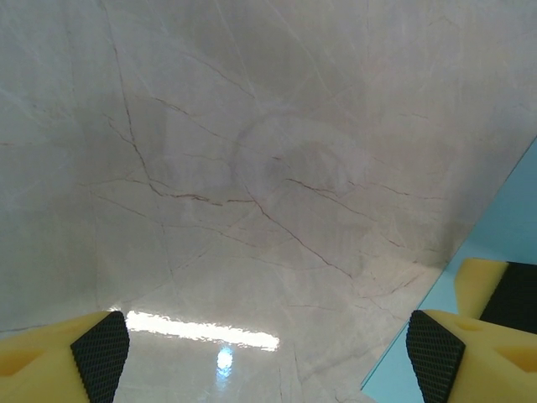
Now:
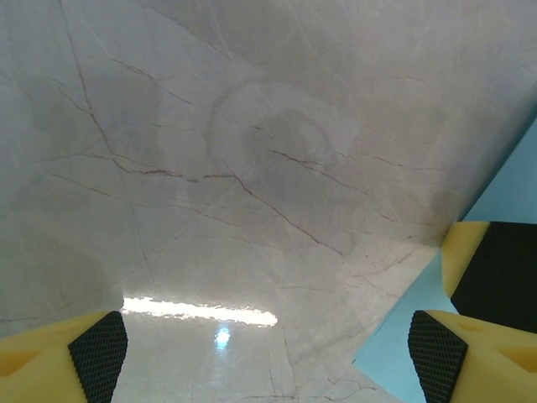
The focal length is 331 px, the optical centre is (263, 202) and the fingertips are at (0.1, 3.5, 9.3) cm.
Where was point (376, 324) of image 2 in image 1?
[383, 347]
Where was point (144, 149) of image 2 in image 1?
[177, 175]
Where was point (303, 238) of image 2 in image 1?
[315, 259]
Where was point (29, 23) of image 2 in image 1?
[90, 69]
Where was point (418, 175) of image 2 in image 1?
[423, 203]
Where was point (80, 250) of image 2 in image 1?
[116, 264]
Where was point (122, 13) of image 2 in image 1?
[165, 60]
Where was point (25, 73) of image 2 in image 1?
[82, 110]
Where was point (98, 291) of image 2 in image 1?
[128, 303]
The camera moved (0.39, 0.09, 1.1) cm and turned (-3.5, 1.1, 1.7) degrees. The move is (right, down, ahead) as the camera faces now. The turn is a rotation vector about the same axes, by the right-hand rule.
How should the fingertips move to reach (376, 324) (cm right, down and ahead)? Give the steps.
Match in image 1: (383, 347)
Lens distortion: small
Corrected for the turn = (383, 347) rotated by (3.5, -1.1, -1.7) degrees = (377, 319)
Disparity in y = 319 - 324 = -5 px, too small to triangulate
Estimated depth ≈ 15.6 cm
Right of the camera = (x - centre x) · depth / focal length = (376 - 263) · 15.6 / 331 = 5.3 cm
Down from the camera = (y - centre y) · depth / focal length = (324 - 202) · 15.6 / 331 = 5.7 cm
From the fingertips = (right, down, depth) - fingertips = (5.3, 5.7, 15.6) - (0.1, 3.5, 9.3) = (5.2, 2.2, 6.3) cm
Would the fingertips close on that exact spot? no
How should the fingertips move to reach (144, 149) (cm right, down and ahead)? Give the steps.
Match in image 1: (177, 175)
Lens distortion: small
Corrected for the turn = (177, 175) rotated by (3.5, -1.1, -1.7) degrees = (169, 157)
Disparity in x = 169 - 144 = 25 px
Pixels from centre = 169 - 263 = -94 px
Depth = (focal length · move right - pixels from centre · move ahead) / disparity = (331 · 0.39 - (-94) · 1.1) / 25 = (129.09 - (-103.4)) / 25 = 232.49 / 25 = 9.3 cm
Right of the camera = (x - centre x) · depth / focal length = (144 - 263) · 9.3 / 331 = -3.3 cm
Down from the camera = (y - centre y) · depth / focal length = (149 - 202) · 9.3 / 331 = -1.5 cm
From the fingertips = (right, down, depth) - fingertips = (-3.3, -1.5, 9.3) - (0.1, 3.5, 9.3) = (-3.4, -5.0, 0.0) cm
Would the fingertips close on that exact spot? no
